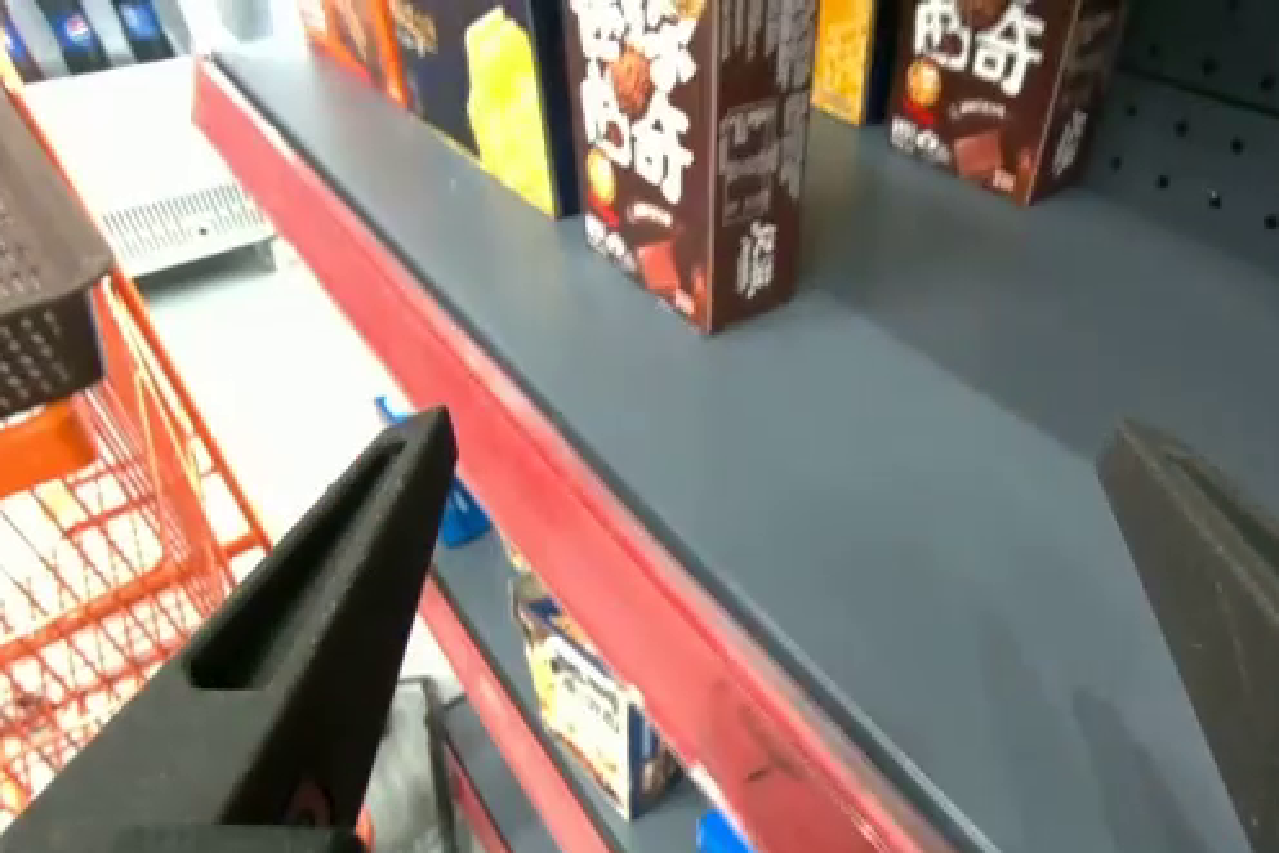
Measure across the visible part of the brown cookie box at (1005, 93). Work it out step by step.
True size ≈ 10.2 cm
Opposite edges: (896, 79), (1098, 105)
Apparent size = √((1098 − 896)² + (105 − 79)²) = 204 px
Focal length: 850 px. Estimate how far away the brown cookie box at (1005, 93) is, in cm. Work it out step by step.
Depth = focal length × true size ÷ apparent size = 850 × 10.2 ÷ 204 = 42.5 cm
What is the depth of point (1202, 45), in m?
0.377
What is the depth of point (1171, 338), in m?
0.338
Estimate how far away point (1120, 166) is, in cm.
42.7
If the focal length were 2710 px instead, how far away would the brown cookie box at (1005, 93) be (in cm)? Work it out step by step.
Depth = focal length × true size ÷ apparent size = 2710 × 10.2 ÷ 204 = 135.5 cm
